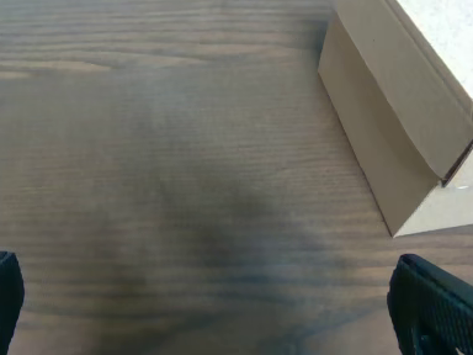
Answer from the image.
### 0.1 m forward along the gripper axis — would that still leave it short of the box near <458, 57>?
No

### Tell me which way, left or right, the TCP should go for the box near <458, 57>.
right

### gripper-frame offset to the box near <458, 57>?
Right 0.101 m, up 0.031 m, forward 0.081 m

